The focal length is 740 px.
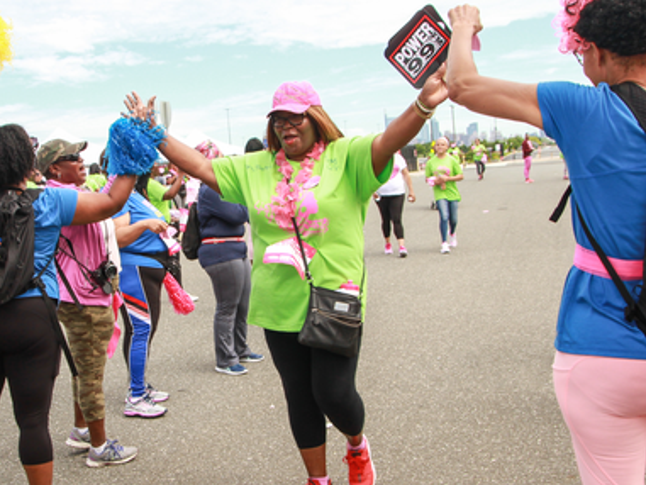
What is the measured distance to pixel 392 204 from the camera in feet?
36.9

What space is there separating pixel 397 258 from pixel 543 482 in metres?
7.94

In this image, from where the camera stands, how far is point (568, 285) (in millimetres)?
2261

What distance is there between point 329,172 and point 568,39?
45.6 inches

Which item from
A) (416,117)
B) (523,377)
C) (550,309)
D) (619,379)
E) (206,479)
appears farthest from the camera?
(550,309)

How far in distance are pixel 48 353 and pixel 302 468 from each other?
1.55 m

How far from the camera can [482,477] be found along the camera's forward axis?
3.75 meters

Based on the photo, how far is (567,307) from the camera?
2.23 meters

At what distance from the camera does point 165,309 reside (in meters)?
8.35

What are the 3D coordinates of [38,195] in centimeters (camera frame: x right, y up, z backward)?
(-123, 20, -303)

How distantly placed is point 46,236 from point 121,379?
2.81 m

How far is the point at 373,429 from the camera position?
4.39m

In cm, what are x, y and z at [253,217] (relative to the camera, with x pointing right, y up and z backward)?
(-31, 11, -325)

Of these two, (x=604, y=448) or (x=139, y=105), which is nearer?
(x=604, y=448)

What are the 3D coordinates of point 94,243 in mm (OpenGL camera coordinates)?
(-1274, -6, -3979)

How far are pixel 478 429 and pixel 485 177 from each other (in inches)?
1375

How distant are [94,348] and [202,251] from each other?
193 centimetres

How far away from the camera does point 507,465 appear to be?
388 cm

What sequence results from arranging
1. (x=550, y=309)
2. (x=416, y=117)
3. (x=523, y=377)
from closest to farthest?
(x=416, y=117), (x=523, y=377), (x=550, y=309)

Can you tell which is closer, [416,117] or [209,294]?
[416,117]

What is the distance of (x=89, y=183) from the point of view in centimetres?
637

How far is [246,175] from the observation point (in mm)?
3292

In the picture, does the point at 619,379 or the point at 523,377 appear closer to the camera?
the point at 619,379
